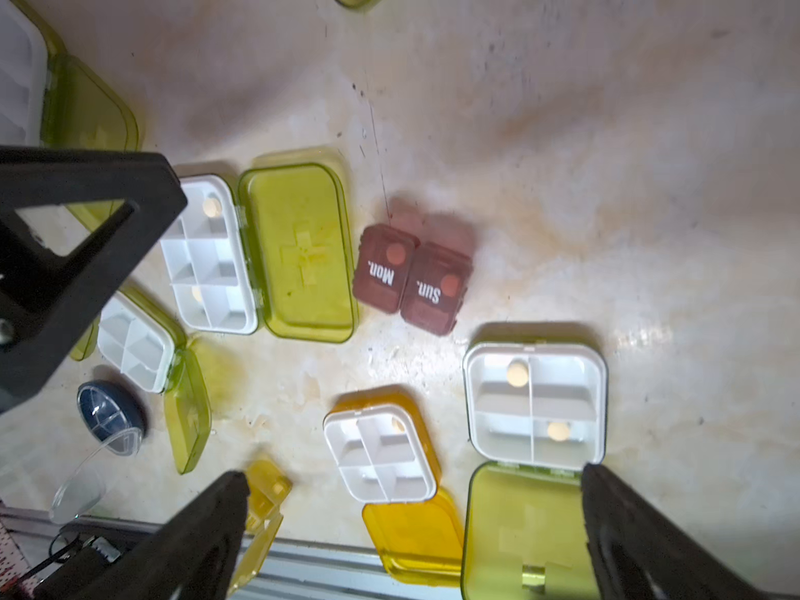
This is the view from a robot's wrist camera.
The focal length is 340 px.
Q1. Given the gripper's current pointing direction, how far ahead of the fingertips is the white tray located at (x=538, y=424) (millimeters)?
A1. 72

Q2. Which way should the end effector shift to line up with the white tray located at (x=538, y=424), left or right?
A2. right

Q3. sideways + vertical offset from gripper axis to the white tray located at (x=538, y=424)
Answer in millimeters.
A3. right 66 and down 45

